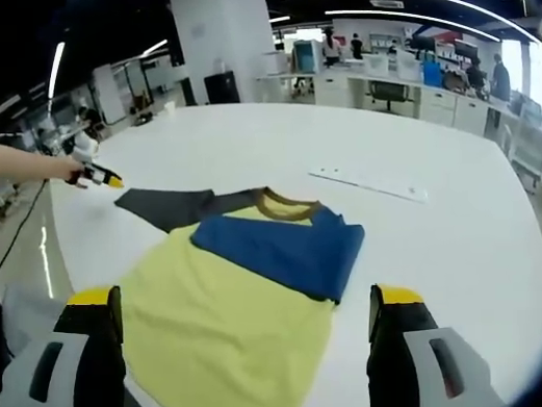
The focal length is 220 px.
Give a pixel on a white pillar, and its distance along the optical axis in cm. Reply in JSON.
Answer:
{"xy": [229, 35], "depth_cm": 217.0}

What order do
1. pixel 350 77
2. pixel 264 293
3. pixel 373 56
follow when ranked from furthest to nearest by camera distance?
pixel 350 77 > pixel 373 56 > pixel 264 293

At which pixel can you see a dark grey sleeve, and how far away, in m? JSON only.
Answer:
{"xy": [172, 207], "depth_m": 0.496}

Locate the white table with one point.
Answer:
[458, 254]

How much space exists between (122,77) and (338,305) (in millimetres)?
6521

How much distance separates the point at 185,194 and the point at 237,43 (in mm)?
2707

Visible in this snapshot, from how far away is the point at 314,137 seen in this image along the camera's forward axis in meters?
0.705

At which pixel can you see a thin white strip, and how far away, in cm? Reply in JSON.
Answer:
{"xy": [369, 184], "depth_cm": 47.2}

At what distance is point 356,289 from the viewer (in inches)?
11.31

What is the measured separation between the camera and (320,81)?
6.775 feet

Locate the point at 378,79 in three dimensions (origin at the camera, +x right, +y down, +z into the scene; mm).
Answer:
(1086, -1173, 1722)

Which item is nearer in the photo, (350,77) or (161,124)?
(161,124)

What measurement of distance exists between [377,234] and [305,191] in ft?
0.623

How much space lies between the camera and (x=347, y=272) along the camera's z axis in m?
0.298

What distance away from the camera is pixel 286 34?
467.1cm

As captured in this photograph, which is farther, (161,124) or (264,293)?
(161,124)

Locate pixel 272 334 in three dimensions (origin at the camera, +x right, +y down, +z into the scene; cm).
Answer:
(0.6, 16.9, 24.9)

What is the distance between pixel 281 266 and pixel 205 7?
10.697 ft

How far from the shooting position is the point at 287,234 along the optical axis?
383 mm

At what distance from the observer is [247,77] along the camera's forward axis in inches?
102.57

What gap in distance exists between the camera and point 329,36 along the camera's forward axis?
11.611 feet
